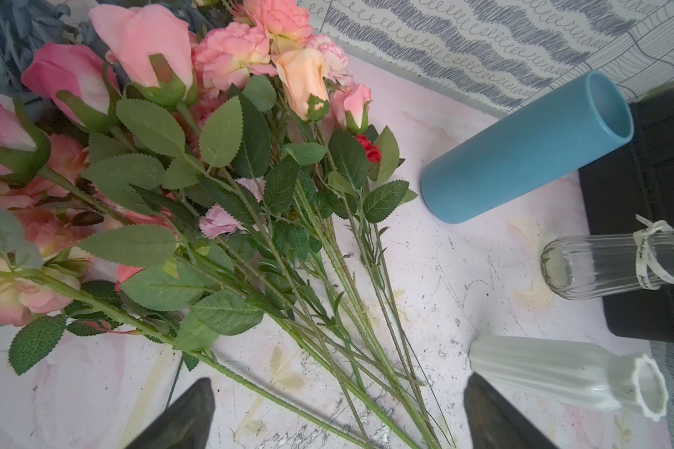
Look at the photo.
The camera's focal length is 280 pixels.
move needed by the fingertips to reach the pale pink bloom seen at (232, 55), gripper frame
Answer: 8.4 centimeters to the left, 10.5 centimeters up, 19.3 centimeters forward
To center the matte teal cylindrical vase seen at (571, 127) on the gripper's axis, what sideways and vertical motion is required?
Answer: 21.1 centimeters to the right, 5.4 centimeters up
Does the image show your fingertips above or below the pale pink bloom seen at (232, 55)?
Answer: below
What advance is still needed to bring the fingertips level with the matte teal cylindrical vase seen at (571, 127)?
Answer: 20.5 centimeters
